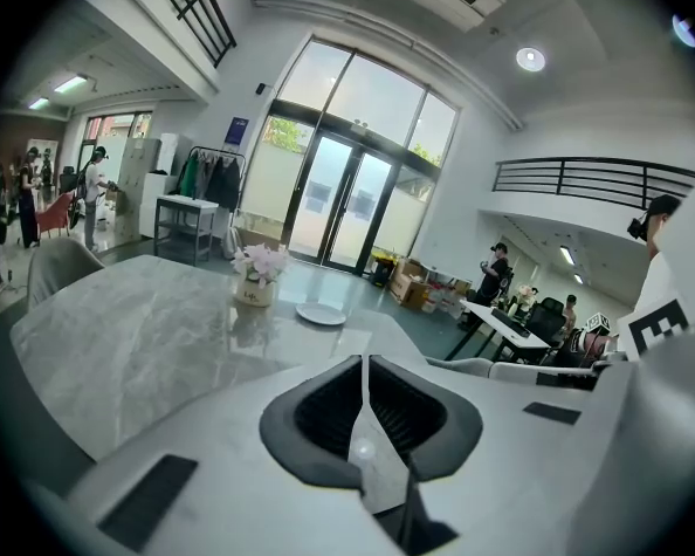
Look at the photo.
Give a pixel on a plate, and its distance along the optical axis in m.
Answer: (322, 315), 0.60 meters
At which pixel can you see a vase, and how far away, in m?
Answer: (253, 278), 0.46 meters
